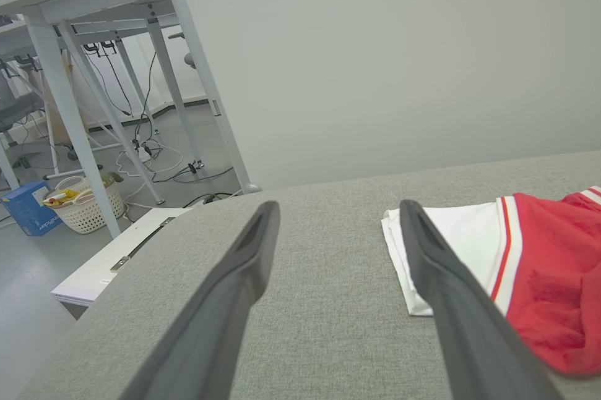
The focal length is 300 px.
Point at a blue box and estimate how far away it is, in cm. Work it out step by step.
Pixel: (37, 219)
Endpoints: (21, 186), (45, 233)
Apparent size = sqrt((45 - 21)^2 + (233 - 186)^2) = 53 px
True size ≈ 20.5 cm
Depth = focal length * true size / apparent size = 300 * 20.5 / 53 = 116.0 cm
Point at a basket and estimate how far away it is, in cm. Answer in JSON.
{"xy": [78, 211], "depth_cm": 107.7}
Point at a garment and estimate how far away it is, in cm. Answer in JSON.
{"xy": [598, 276], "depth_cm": 18.6}
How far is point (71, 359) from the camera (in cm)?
26.0
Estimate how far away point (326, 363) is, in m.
0.207
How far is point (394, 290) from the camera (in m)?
0.245
